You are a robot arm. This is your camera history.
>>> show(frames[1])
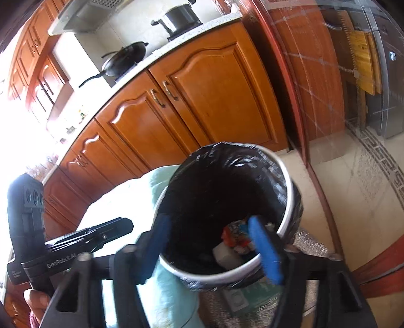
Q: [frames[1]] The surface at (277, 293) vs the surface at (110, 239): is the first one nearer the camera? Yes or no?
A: no
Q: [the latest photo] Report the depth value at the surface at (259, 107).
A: The surface at (259, 107) appears at a camera distance of 0.684 meters.
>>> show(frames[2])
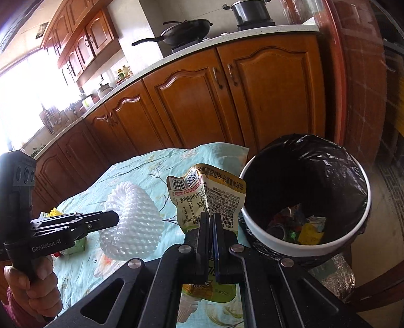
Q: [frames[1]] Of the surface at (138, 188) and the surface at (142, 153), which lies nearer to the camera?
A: Comparing the surface at (138, 188) with the surface at (142, 153), the nearer to the camera is the surface at (138, 188).
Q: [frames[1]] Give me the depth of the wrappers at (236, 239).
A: The wrappers at (236, 239) appear at a camera distance of 0.298 meters.
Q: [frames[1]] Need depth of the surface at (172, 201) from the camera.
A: As far as I can tell, the surface at (172, 201) is 0.264 meters from the camera.
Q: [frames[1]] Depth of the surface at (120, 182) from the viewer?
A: The distance between the lens and the surface at (120, 182) is 1.147 meters.
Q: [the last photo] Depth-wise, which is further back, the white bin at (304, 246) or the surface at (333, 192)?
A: From the camera's viewpoint, the farther of the white bin at (304, 246) and the surface at (333, 192) is the surface at (333, 192).
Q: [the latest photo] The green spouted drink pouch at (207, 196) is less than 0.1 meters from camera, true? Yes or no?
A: no
